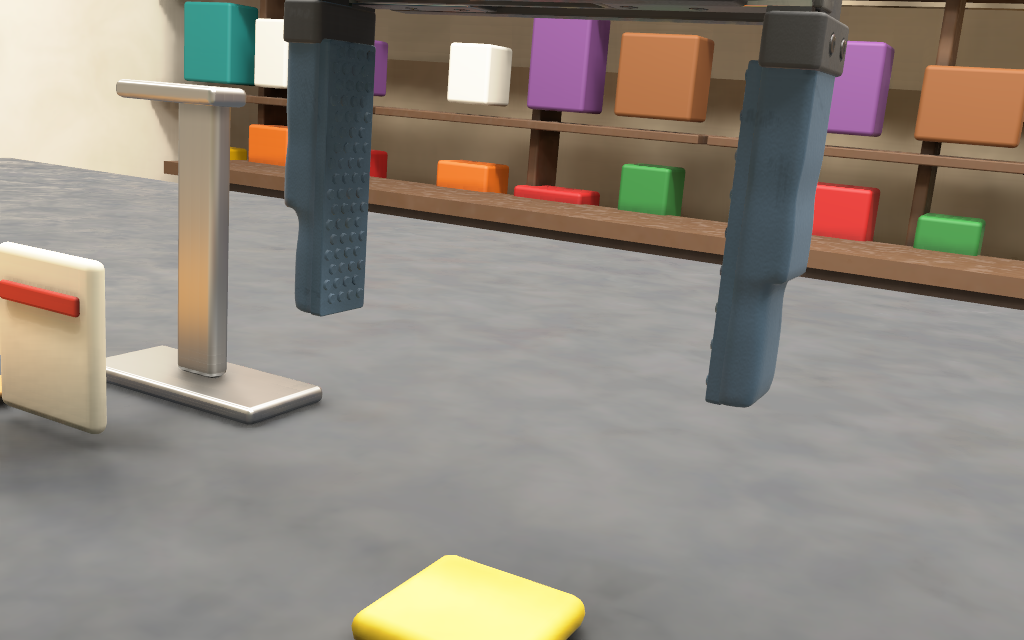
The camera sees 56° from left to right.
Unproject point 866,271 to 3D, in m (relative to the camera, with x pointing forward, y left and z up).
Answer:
(2.629, -0.967, 0.132)

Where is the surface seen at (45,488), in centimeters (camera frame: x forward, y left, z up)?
(34.2, 16.5, -6.0)

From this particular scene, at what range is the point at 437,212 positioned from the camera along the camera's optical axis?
3276mm

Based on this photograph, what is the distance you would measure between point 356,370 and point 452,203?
275.8 cm

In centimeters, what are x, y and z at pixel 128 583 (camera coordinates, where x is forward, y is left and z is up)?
(28.2, 11.2, -7.7)

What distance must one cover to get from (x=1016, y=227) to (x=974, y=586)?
142.15 inches

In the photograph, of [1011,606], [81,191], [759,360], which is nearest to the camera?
[759,360]

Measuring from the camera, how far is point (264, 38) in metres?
4.039

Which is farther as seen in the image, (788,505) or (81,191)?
(81,191)

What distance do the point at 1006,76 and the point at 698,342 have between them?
8.394 ft

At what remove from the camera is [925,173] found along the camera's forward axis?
2941mm

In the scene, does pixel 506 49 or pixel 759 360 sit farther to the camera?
pixel 506 49

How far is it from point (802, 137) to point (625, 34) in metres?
3.233

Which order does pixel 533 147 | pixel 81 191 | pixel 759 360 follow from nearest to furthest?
pixel 759 360 < pixel 81 191 < pixel 533 147

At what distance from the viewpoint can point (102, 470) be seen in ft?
1.184

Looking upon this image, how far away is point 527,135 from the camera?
4.398 metres

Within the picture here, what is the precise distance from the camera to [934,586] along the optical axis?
1.055 feet

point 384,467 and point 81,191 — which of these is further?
point 81,191

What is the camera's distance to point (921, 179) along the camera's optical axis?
9.676 ft

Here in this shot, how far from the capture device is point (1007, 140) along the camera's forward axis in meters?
2.769

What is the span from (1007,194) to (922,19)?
76.0cm

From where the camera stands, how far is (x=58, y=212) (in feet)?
3.290

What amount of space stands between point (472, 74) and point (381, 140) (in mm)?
1311
